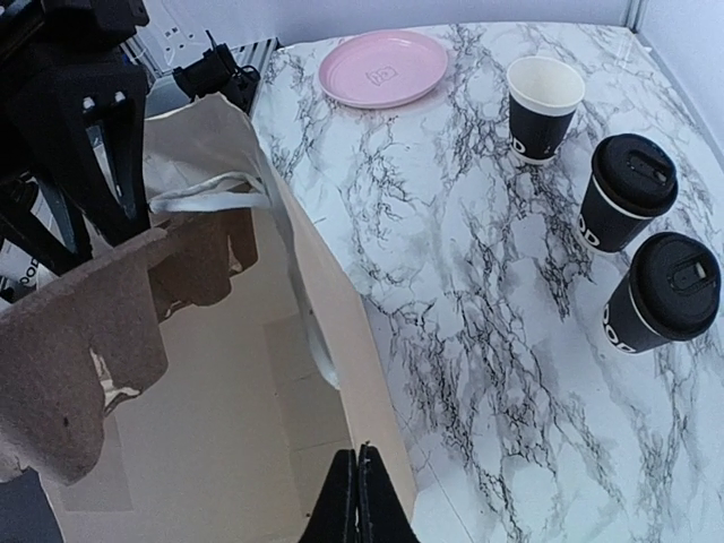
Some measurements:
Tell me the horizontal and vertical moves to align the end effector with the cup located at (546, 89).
right 209 millimeters and up 105 millimeters
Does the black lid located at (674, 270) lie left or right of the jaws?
right
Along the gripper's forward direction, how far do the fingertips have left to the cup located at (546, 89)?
339 millimeters
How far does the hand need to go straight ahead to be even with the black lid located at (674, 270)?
141 millimeters
